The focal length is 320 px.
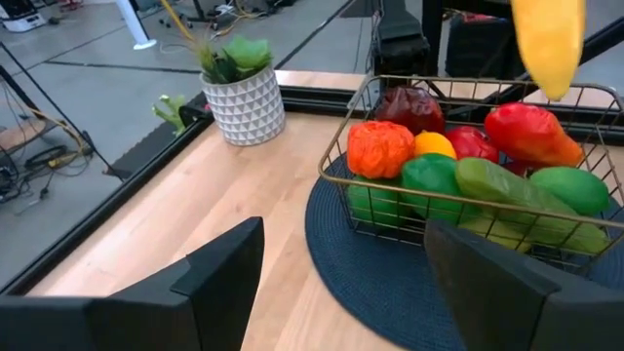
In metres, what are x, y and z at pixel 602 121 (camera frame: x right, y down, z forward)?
(0.438, -0.087, 0.476)

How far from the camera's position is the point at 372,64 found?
52.8 centimetres

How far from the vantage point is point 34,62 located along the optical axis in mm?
3846

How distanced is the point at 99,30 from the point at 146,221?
17.845 ft

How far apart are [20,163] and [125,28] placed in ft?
11.022

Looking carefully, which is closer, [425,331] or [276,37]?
[425,331]

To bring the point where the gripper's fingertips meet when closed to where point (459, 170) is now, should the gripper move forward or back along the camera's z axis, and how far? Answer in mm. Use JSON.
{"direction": "forward", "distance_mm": 163}

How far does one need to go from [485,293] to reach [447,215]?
0.244m

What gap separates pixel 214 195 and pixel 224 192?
0.053ft

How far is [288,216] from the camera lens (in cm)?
44.8

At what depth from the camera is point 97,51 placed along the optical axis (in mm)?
4161

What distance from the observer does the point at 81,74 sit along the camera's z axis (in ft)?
11.725

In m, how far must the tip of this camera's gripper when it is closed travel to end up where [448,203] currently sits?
0.211

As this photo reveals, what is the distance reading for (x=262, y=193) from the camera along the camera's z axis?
0.490m

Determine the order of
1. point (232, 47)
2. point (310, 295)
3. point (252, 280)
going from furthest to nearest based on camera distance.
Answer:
point (232, 47), point (310, 295), point (252, 280)

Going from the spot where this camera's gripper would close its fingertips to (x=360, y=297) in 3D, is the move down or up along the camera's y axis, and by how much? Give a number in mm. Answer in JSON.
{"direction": "down", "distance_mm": 110}

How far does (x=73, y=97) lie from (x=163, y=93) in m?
1.014

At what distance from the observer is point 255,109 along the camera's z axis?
0.544 m

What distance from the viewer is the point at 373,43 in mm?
507

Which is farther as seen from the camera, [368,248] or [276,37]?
[276,37]

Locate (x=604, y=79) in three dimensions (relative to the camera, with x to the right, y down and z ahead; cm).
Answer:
(198.9, -67.8, 214.2)

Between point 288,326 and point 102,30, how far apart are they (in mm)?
5665

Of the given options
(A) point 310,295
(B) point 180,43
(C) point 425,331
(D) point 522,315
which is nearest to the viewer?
(D) point 522,315

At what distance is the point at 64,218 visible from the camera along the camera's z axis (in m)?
1.819

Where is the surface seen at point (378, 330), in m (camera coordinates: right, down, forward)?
(0.064, 0.152, 0.314)

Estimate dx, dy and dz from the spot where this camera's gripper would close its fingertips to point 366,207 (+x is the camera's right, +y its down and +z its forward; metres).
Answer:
(0.047, 0.013, 0.240)

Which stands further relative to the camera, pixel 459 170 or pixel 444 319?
pixel 444 319
